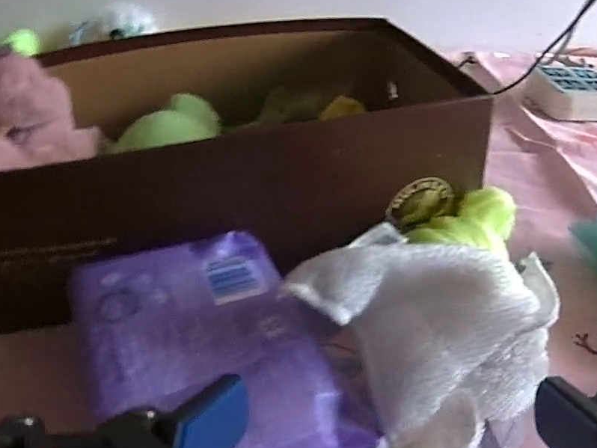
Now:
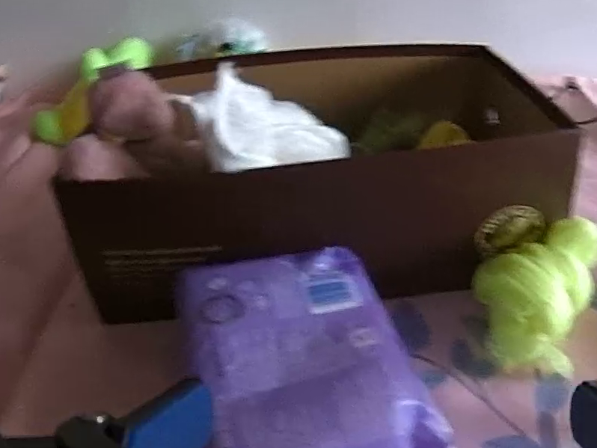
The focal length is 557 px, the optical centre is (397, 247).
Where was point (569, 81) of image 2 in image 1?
[468, 56]
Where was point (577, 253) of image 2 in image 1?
[491, 224]
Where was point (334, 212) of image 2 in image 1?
[232, 194]
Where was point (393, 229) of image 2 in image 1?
[296, 209]
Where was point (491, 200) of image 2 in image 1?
[400, 173]
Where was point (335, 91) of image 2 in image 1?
[229, 71]
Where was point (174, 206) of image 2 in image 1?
[62, 197]
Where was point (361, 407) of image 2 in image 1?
[279, 404]
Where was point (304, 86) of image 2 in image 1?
[196, 67]
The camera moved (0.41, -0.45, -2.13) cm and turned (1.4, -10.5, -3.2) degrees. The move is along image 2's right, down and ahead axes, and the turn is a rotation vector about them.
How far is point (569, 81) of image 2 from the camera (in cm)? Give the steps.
In image 1: (468, 56)
Lens distortion: too large to triangulate
Depth by eye ≈ 72.3 cm
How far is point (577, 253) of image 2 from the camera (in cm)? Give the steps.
In image 1: (491, 224)
Lens distortion: too large to triangulate
Depth by eye ≈ 32.4 cm
